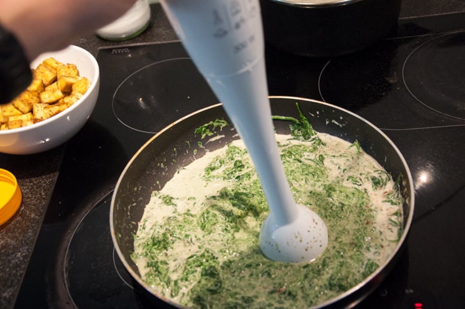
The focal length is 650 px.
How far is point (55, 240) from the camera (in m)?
0.602
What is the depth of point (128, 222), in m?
0.590
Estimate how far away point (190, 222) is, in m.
0.587
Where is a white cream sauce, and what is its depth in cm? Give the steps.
Pixel: (245, 242)
Opposite edges: (135, 238), (398, 201)
Size in the image = sqrt((398 - 135)**2 + (238 - 201)**2) = 266 px
True size ~ 24.0 cm
Distance from the camera = focal length * true size / size in the image = 650 * 24.0 / 266 = 58.6 cm
